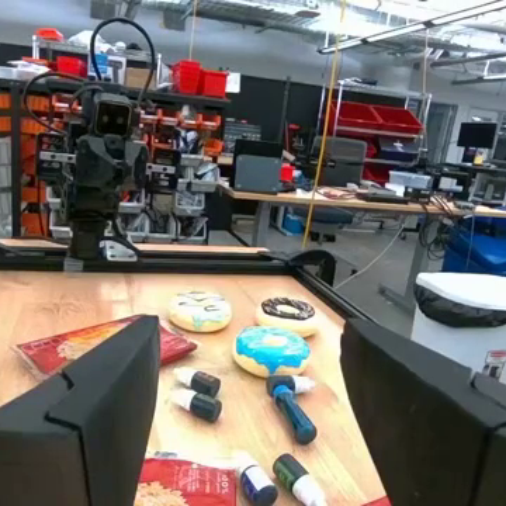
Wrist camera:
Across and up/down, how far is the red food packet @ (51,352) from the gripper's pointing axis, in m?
left by 0.166 m, then down by 0.196 m
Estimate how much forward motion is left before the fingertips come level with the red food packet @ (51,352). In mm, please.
approximately 299 mm
